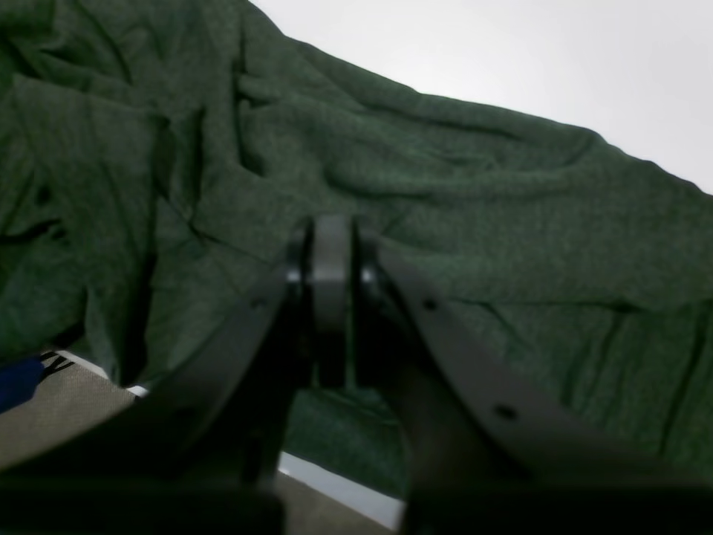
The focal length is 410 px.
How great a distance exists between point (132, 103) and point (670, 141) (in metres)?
0.241

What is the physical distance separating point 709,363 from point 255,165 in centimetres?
21.6

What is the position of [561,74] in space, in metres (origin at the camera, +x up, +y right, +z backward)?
(0.083, 0.088, -0.173)

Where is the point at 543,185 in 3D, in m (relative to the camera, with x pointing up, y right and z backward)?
(0.034, 0.078, -0.168)

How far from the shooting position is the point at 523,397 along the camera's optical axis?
0.201 feet

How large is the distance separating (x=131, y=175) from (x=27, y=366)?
0.372 m

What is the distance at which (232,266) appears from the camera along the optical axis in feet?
0.577

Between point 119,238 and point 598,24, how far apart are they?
8.81 inches

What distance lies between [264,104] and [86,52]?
86 millimetres

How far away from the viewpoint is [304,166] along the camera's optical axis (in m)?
0.182

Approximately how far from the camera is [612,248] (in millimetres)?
173

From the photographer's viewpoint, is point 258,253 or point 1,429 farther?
point 1,429

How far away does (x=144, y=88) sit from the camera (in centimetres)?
18.8

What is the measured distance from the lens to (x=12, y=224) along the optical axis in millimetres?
199

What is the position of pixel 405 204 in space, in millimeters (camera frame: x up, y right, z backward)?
(27, 21, -178)

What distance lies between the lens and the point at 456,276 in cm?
17.8

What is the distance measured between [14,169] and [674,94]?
11.90 inches

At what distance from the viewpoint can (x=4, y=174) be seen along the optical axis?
7.76 inches

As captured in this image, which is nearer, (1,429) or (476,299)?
(476,299)

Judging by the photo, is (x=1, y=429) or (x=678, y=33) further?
(x=1, y=429)

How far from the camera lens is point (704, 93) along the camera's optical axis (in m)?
0.171
